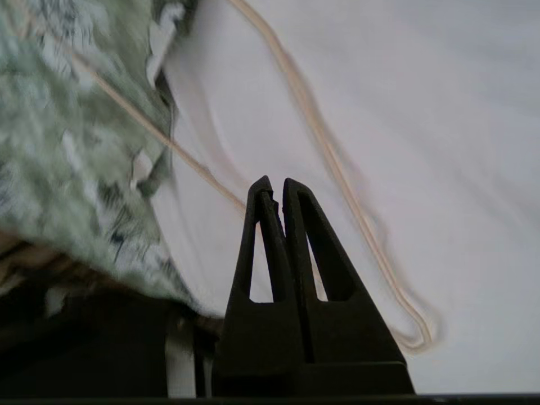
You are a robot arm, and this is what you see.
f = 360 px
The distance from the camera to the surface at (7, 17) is 27.1 centimetres.
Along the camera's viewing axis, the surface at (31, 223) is 50.3 centimetres out.
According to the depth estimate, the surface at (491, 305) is 18.0 centimetres from the camera.
